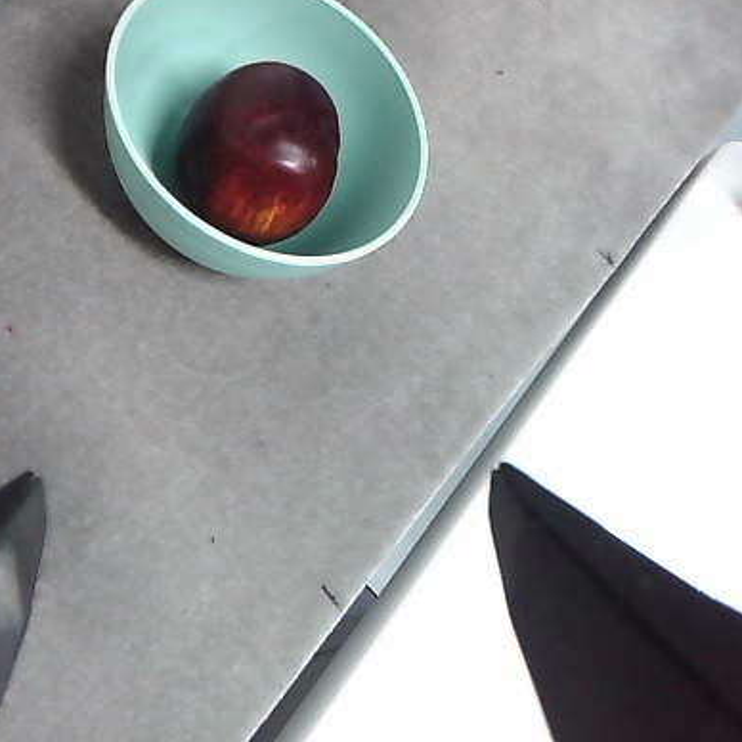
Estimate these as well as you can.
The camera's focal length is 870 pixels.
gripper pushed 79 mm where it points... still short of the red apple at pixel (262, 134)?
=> Yes.
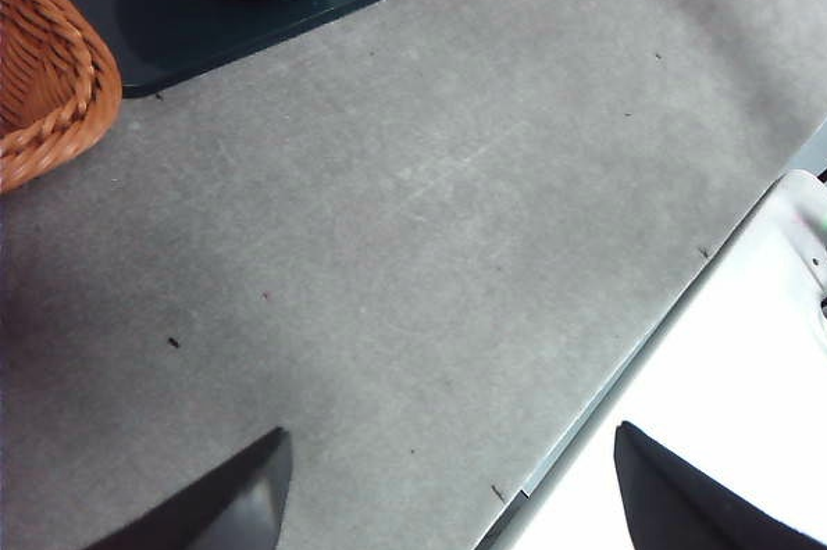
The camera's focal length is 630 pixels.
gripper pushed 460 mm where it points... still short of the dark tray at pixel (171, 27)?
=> No.
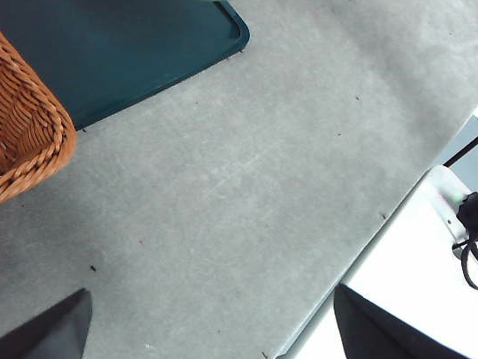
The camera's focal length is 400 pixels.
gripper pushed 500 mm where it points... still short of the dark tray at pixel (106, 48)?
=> No.
